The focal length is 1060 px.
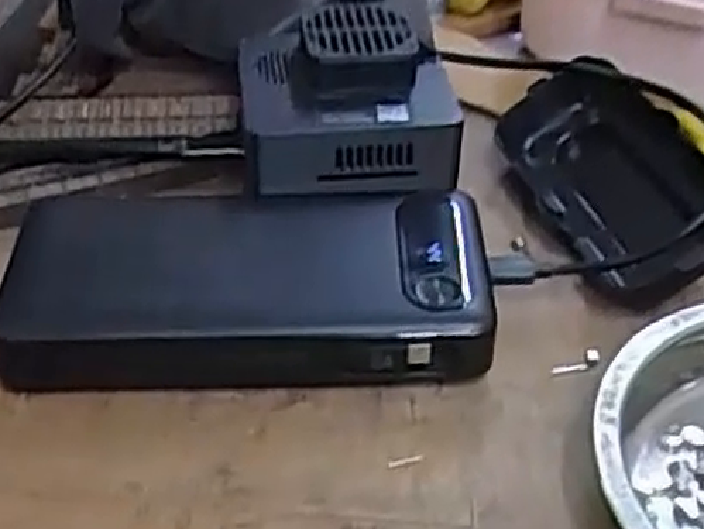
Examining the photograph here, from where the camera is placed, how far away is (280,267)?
329 mm

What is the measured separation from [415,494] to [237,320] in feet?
0.237

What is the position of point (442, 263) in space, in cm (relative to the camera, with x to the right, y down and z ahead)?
(2.8, 0.0, 32.9)

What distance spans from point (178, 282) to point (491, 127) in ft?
0.501

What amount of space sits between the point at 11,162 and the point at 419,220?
16.0 cm

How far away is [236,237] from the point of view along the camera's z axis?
34.0 centimetres

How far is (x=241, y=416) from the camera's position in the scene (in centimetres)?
31.9

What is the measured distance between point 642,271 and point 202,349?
0.455 ft

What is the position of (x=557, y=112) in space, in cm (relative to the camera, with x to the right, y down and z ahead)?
(7.8, -5.8, 40.3)

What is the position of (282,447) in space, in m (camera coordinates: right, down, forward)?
(-0.020, 0.054, 0.309)

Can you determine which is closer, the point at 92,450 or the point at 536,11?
the point at 92,450

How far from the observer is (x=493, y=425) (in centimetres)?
31.4

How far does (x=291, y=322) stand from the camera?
0.312 m

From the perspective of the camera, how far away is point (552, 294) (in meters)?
0.352

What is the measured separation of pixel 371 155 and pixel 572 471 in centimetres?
12.5

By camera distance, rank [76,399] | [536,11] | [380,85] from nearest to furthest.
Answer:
[76,399], [380,85], [536,11]

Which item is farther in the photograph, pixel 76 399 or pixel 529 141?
pixel 529 141

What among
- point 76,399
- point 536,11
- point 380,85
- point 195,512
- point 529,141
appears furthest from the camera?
point 536,11

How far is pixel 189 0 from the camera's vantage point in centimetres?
41.4

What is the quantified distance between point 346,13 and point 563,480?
181 mm

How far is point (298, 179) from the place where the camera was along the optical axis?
36.0 cm

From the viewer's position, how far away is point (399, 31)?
1.206ft

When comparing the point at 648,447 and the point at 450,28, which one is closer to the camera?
the point at 648,447
